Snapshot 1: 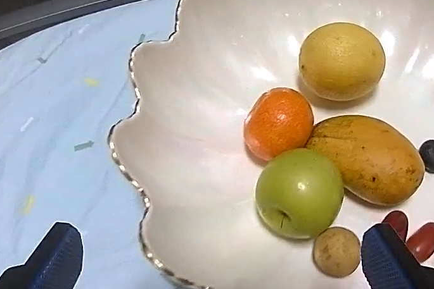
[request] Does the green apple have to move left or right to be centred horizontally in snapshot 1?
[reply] left
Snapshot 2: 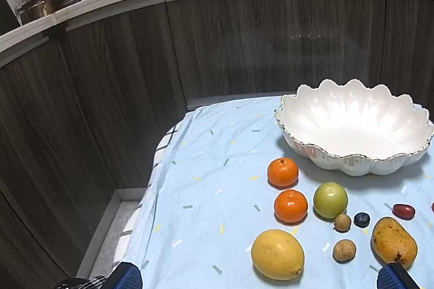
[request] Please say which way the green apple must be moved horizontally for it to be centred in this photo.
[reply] left
